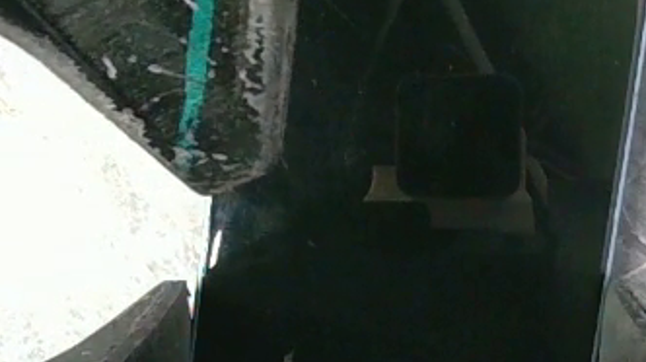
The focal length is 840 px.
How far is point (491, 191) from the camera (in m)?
0.147
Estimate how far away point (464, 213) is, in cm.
14.8
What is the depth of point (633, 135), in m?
0.151
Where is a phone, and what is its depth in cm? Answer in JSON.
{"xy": [397, 304], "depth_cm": 15.0}
